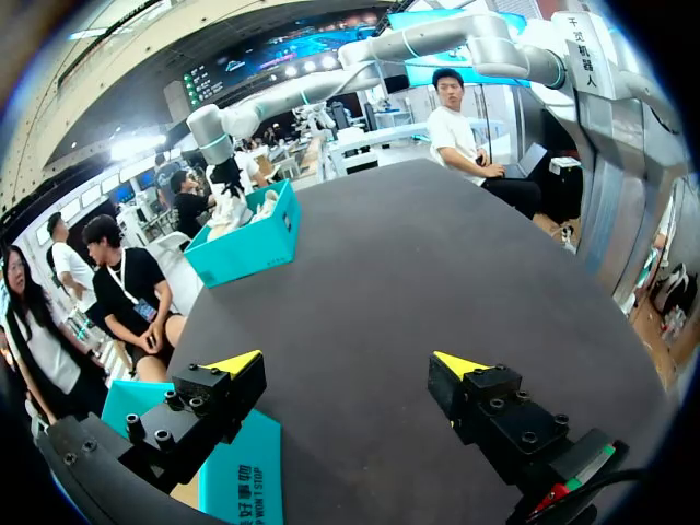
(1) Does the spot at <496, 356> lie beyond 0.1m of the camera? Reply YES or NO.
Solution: YES.
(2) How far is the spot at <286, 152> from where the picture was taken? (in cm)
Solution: Around 398.2cm.
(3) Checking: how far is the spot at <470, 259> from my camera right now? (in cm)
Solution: Around 43.0cm.
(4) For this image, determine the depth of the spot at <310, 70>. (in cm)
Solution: Around 458.7cm.
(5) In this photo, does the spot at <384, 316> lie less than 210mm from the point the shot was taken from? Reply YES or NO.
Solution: NO.
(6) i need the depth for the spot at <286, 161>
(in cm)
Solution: Around 242.6cm.
